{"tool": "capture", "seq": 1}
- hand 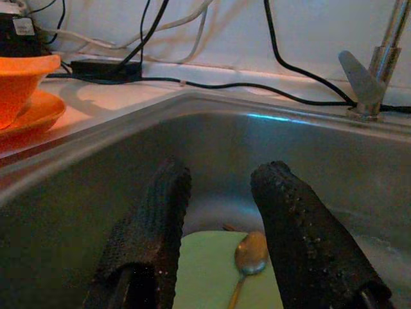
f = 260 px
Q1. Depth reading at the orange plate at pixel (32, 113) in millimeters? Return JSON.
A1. {"answer_mm": 261}

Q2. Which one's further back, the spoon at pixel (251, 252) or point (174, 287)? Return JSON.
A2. {"answer": "spoon at pixel (251, 252)"}

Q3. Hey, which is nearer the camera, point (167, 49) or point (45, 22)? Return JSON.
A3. {"answer": "point (167, 49)"}

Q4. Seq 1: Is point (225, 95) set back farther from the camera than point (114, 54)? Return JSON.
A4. {"answer": false}

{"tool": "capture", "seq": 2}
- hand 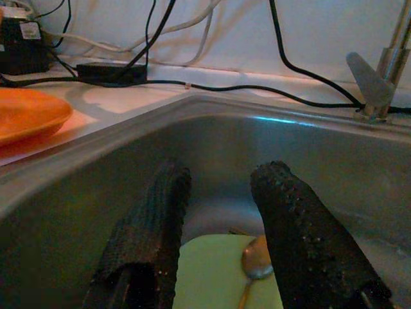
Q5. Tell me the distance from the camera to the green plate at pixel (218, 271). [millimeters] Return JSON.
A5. {"answer_mm": 321}

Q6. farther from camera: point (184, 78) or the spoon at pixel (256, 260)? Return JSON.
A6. {"answer": "point (184, 78)"}

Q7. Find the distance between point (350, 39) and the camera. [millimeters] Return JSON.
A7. {"answer_mm": 366}

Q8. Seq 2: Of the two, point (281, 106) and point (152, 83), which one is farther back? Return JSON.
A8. {"answer": "point (152, 83)"}

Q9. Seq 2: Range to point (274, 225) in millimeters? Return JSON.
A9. {"answer_mm": 81}

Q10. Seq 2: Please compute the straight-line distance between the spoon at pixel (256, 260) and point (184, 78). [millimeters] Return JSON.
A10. {"answer_mm": 345}

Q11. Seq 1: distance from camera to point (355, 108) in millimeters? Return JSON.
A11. {"answer_mm": 354}

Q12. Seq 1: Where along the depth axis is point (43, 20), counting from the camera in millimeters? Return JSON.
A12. {"answer_mm": 606}

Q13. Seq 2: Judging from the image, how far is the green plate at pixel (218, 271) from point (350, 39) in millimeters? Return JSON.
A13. {"answer_mm": 367}

